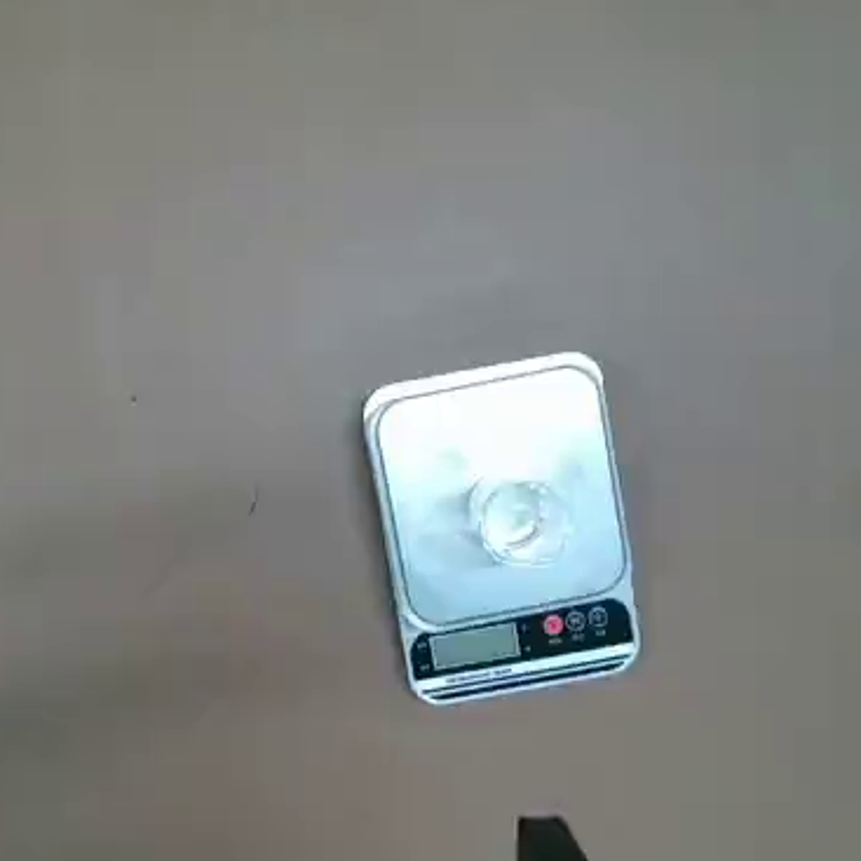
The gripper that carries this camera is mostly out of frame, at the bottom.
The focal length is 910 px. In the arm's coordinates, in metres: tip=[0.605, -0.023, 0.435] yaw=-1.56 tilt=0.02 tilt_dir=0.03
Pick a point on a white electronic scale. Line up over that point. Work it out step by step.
White electronic scale: pixel (498, 521)
Going straight down, the gripper lands at: (297, 529)
Offset right in the picture ≈ 0.122 m
Offset up in the picture ≈ 0.008 m
Picture right, in the arm's axes = (cos(yaw), sin(yaw)) = (cos(-1.56), sin(-1.56)) = (0.011, -1.000)
Picture up, in the arm's axes = (-sin(yaw), cos(yaw)) = (1.000, 0.011)
Move = offset right × picture right + offset up × picture up = 0.122 × (0.011, -1.000) + 0.008 × (1.000, 0.011) = (0.009, -0.122) m
Target = tip + move = (0.605, -0.023) + (0.009, -0.122) = (0.614, -0.145) m
Distance to move = √(0.009² + (-0.122)²) = 0.122 m
Lined up to begin with (within 0.02 m)? 0.122 ≥ 0.02, so no
